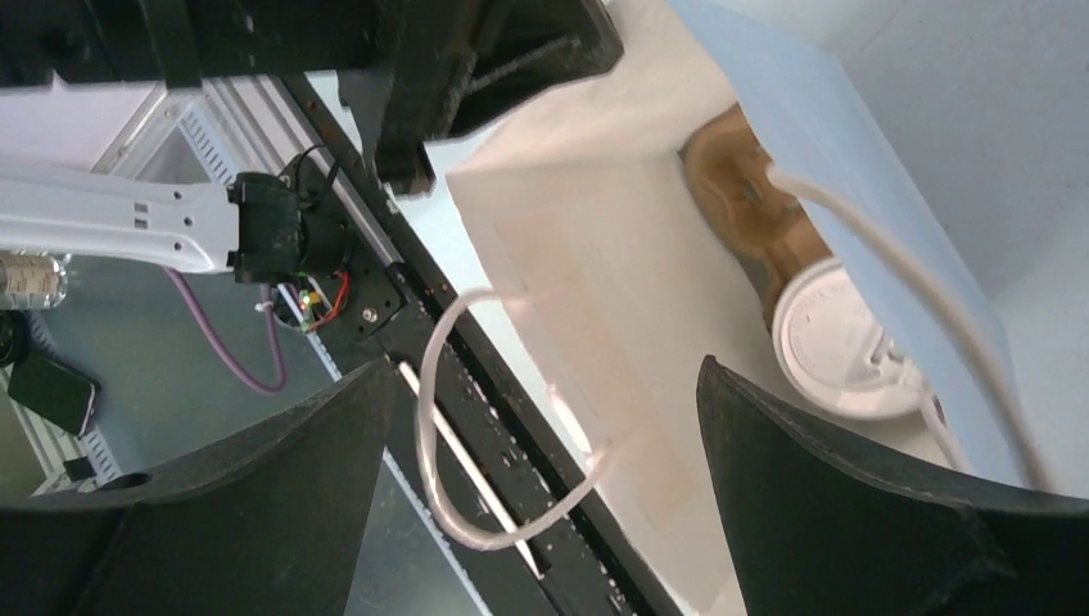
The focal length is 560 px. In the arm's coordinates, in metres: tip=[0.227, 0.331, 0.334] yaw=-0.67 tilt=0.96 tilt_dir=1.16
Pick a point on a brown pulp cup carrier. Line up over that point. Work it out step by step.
Brown pulp cup carrier: pixel (762, 225)
Going straight down, the gripper lands at: (636, 346)
Offset right in the image ≈ 0.063 m
Offset up in the image ≈ 0.077 m
Image right, in the arm's axes = (cos(yaw), sin(yaw)) = (cos(-0.67), sin(-0.67)) = (0.784, -0.621)
Image up, in the arm's axes = (-sin(yaw), cos(yaw)) = (0.621, 0.784)
Move = offset right · image right + offset up · image up = 0.063 · (0.784, -0.621) + 0.077 · (0.621, 0.784) = (0.097, 0.021) m
Target = tip + move = (0.227, 0.331) + (0.097, 0.021) = (0.324, 0.352) m
Length of the move = √(0.097² + 0.021²) = 0.099 m
Lined up already (within 0.02 m)? 0.099 ≥ 0.02, so no
